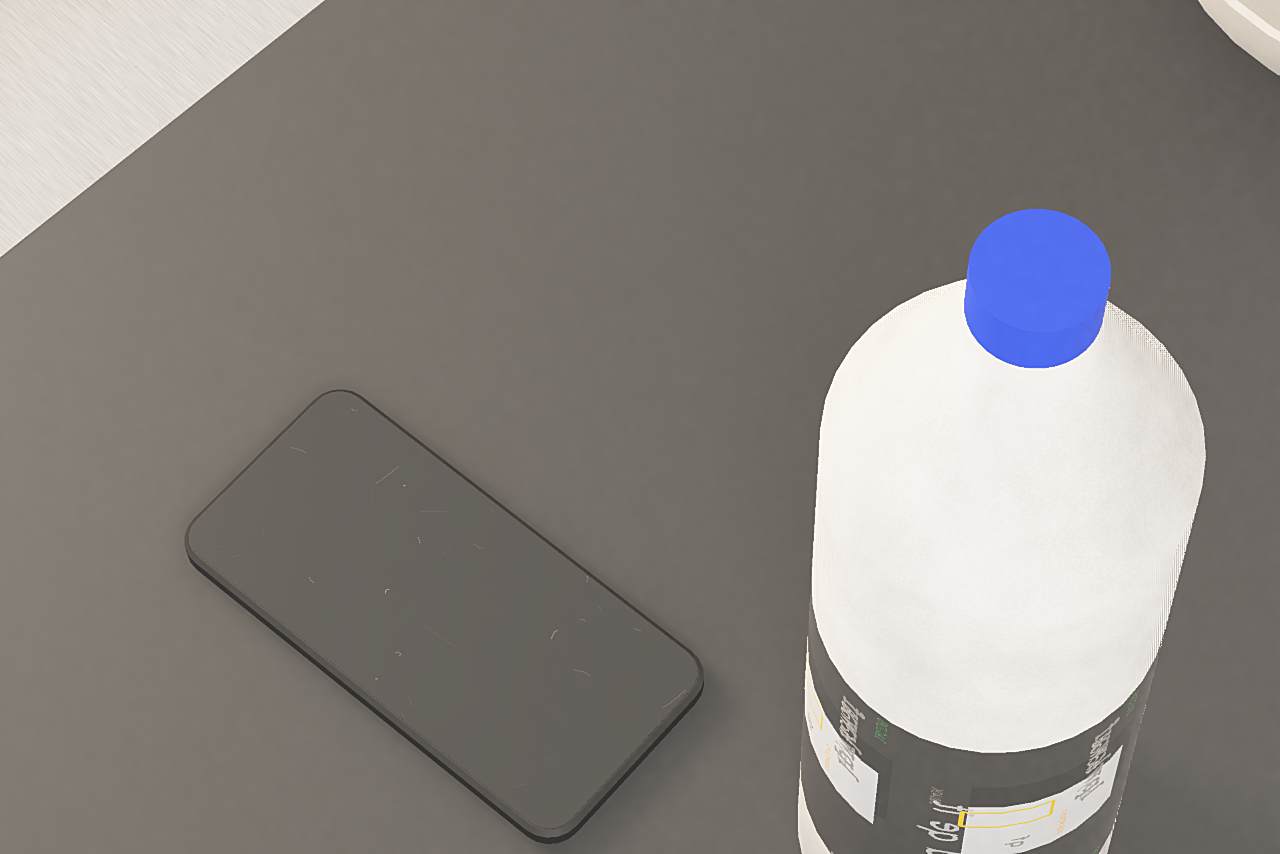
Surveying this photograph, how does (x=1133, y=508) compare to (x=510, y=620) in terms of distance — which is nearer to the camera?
(x=1133, y=508)

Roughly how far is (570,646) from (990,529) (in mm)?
278

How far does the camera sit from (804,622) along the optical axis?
1097mm

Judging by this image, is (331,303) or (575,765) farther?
(331,303)

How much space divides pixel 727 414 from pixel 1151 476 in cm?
30.6

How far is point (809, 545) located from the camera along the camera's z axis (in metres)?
1.109

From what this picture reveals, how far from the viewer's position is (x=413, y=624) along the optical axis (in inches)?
42.90

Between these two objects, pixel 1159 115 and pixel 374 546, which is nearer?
pixel 374 546

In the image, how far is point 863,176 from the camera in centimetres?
116.8

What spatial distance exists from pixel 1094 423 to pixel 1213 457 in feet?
1.023

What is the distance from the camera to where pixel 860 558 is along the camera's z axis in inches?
33.67

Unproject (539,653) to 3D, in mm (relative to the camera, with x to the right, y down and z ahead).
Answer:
(-29, 65, 1085)

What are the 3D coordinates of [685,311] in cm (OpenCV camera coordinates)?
(1.4, -3.5, 114.6)

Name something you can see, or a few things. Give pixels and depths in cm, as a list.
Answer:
- phone (445, 615): 109.1 cm

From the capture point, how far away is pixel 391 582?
1096 mm

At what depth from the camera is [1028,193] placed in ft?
3.819

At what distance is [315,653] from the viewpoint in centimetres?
108.6
